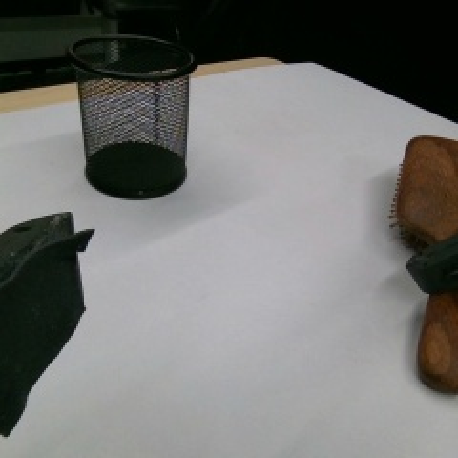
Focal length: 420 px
Question: Suppose the planner mirrors the frame horizontally. Which side, right or left, holds the cup?
Answer: Right

Question: Which side edge of the image, right or left, would the cup reach if pushed sideways along the longest route out?
Answer: Right

